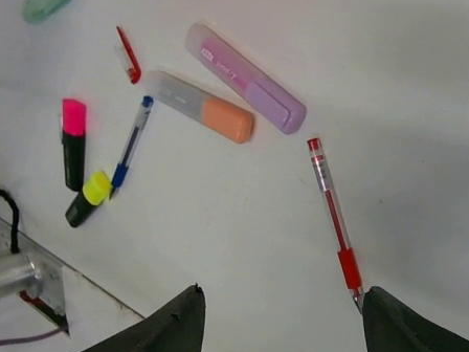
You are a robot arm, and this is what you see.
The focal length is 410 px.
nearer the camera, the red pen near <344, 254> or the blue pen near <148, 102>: The red pen
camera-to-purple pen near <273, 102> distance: 11 inches
